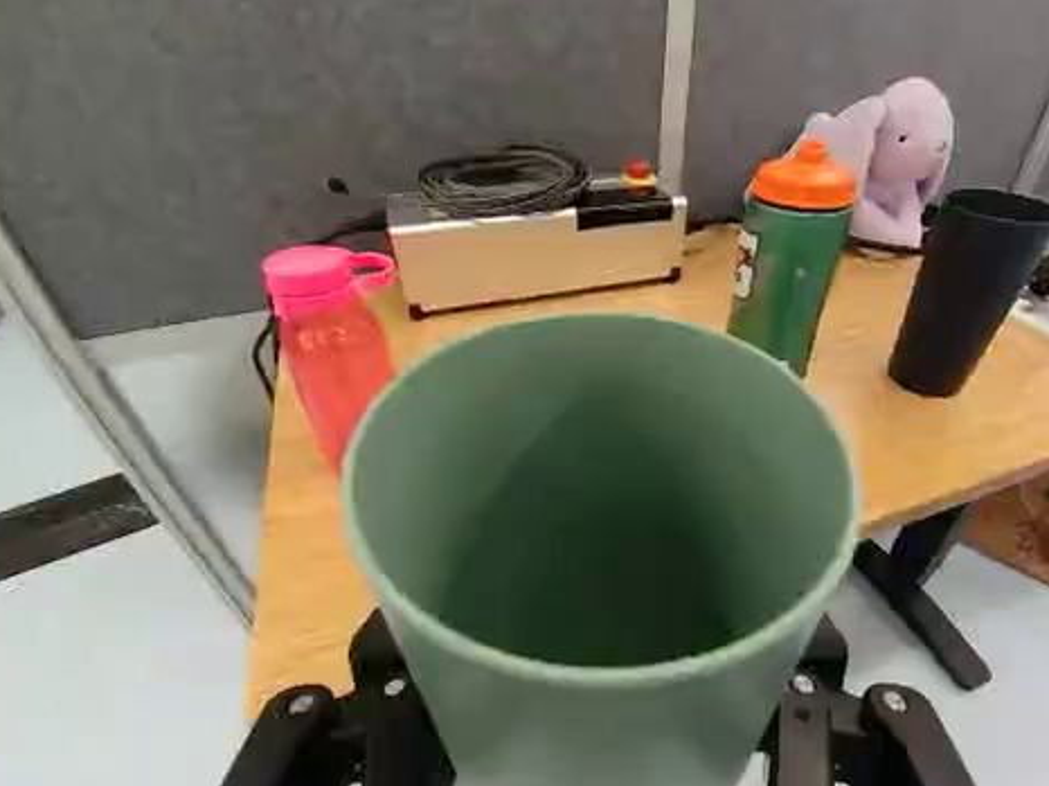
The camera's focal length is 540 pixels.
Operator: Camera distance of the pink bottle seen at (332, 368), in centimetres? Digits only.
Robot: 35.6
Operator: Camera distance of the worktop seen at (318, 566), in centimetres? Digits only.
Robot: 36.8
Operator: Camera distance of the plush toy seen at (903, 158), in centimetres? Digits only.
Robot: 71.0
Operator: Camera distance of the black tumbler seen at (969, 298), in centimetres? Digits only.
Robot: 45.8
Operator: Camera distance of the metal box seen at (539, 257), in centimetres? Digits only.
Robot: 64.7
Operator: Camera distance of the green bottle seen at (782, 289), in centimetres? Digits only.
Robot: 40.2
